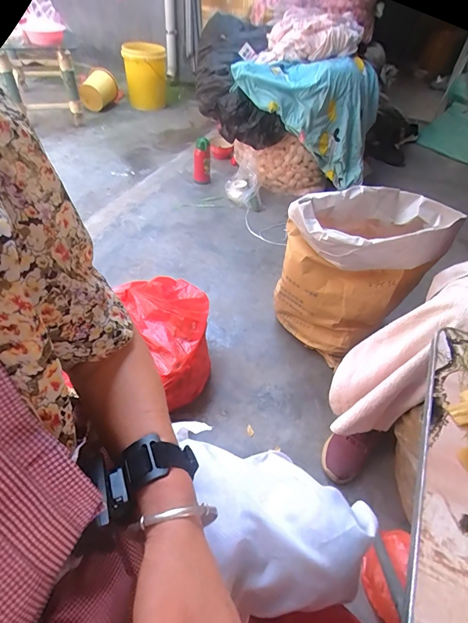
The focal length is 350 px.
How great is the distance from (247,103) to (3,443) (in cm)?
145.7

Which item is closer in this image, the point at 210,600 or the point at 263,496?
the point at 210,600

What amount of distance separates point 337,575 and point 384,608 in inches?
18.03

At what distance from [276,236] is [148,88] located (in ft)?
4.231

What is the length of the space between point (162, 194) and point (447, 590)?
154.1 cm

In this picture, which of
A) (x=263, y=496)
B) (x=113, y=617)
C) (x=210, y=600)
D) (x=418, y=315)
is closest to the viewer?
(x=210, y=600)

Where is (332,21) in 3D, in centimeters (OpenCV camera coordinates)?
(31.9, -94.3, 113.1)

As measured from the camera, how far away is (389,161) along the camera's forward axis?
1.911 m

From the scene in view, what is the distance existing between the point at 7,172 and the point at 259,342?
920 mm

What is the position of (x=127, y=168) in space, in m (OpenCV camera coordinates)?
(-0.532, -0.712, 1.740)

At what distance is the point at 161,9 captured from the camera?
2052mm

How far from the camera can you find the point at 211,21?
144.5 cm

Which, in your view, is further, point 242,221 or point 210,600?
point 242,221

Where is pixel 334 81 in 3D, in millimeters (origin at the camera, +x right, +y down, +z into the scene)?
(343, -787, 1190)

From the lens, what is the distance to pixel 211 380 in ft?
3.186

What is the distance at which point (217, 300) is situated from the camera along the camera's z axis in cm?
117.1

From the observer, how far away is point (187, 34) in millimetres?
2023

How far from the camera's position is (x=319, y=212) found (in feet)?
2.660

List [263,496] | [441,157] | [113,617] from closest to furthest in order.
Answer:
[113,617] < [263,496] < [441,157]

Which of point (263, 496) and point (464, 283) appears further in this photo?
point (464, 283)

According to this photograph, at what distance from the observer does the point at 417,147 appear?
194.2cm

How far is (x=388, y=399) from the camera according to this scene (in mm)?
687

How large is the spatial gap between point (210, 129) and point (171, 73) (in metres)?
0.605
